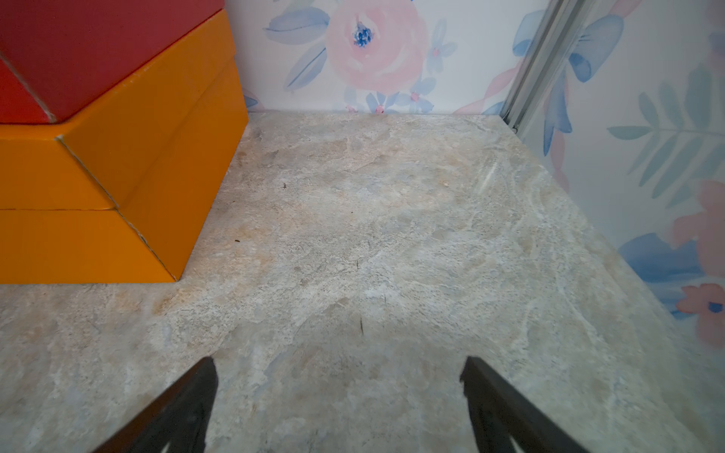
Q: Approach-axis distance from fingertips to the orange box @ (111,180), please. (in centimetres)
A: 6.9
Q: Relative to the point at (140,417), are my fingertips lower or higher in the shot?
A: higher
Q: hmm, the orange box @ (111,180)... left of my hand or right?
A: left
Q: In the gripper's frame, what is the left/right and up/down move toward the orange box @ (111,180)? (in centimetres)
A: 12.7 to the left; 4.8 up
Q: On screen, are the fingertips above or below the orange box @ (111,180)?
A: below
